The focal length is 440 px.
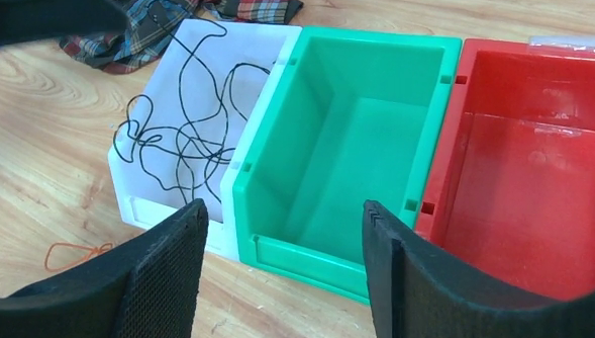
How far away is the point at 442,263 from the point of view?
0.299ft

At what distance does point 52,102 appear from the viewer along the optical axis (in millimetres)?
525

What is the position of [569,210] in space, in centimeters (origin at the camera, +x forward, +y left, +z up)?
(29.2, -18.5, -2.8)

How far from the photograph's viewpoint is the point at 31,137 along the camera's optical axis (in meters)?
0.510

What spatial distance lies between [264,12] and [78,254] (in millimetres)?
303

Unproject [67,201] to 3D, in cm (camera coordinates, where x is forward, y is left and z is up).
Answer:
(44.7, 23.6, -3.3)

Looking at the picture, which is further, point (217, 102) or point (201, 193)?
point (217, 102)

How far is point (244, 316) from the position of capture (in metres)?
0.336

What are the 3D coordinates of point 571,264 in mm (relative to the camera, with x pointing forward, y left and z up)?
(279, -178, -62)

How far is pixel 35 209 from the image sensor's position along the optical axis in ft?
1.496

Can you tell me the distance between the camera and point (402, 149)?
0.351 m

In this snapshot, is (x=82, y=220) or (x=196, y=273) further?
(x=82, y=220)

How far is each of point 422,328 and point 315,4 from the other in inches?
16.91

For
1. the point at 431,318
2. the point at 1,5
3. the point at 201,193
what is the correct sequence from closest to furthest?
the point at 431,318 → the point at 1,5 → the point at 201,193

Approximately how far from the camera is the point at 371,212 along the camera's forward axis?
12.8 centimetres

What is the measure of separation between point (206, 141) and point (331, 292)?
18.5cm

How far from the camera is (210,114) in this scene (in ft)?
1.388

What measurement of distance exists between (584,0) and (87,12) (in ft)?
1.256

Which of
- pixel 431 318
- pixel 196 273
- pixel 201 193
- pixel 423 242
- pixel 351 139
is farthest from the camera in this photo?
pixel 201 193

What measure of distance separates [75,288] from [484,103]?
317 mm

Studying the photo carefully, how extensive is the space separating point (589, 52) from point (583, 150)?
3.27 inches

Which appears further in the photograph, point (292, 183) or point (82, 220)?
point (82, 220)

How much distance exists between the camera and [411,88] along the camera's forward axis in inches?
13.42
